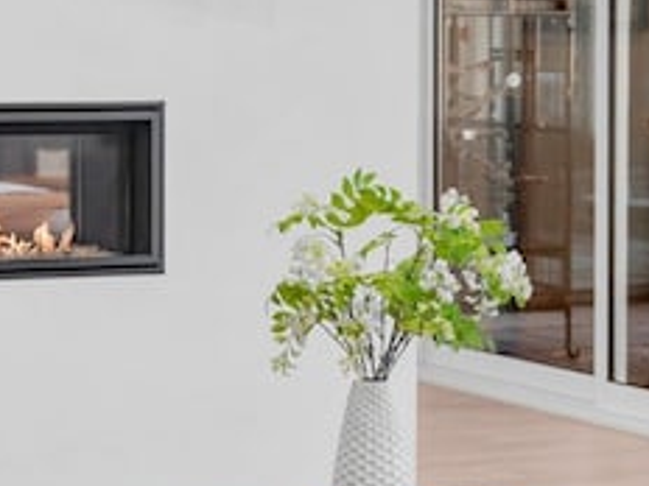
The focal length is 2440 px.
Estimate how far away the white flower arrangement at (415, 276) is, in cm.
347.1
